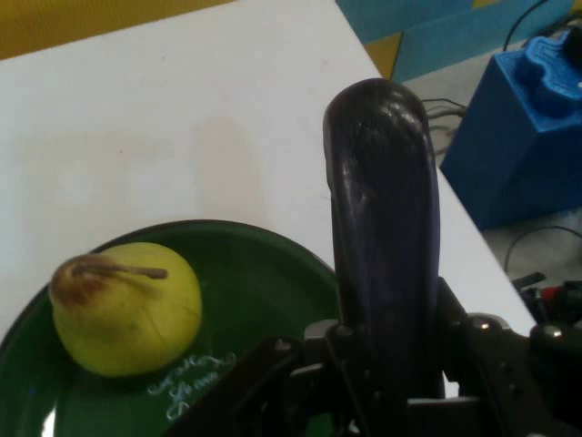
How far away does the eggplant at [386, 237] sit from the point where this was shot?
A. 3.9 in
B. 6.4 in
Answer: B
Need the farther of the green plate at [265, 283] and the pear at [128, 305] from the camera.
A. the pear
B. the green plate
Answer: B
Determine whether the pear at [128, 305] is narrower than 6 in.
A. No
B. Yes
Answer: B
